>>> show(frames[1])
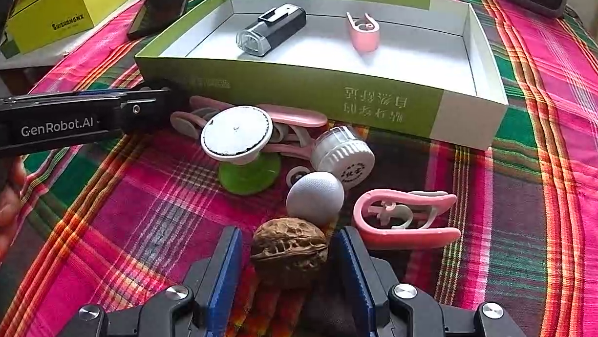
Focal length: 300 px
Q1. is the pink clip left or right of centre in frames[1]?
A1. right

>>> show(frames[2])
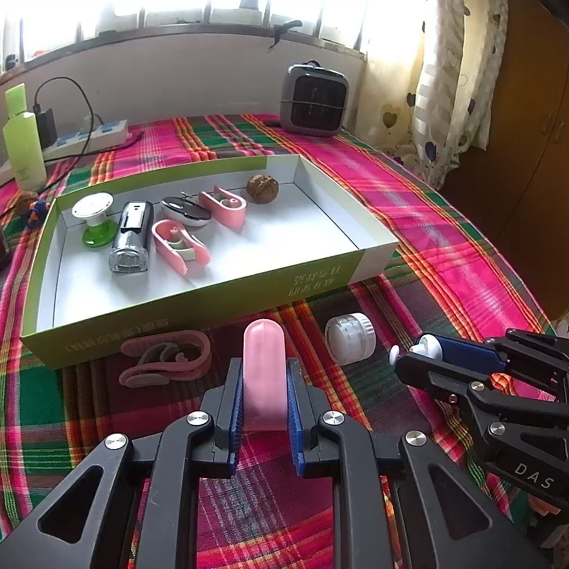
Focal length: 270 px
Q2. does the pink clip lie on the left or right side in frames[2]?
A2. left

